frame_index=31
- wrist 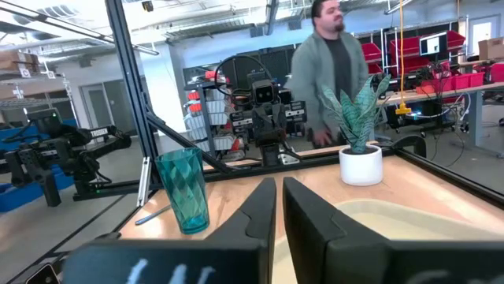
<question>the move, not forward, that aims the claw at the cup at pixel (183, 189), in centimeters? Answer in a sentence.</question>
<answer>Jog 13.8 cm to the left and 18.3 cm down.</answer>
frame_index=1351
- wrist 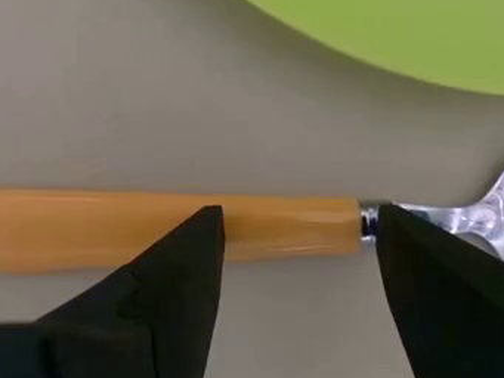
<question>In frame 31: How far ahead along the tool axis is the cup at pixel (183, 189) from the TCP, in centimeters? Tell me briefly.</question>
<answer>Looks like 30.0 cm.</answer>
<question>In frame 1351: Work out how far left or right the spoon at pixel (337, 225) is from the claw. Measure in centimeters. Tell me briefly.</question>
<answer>Approximately 1.0 cm to the right.</answer>
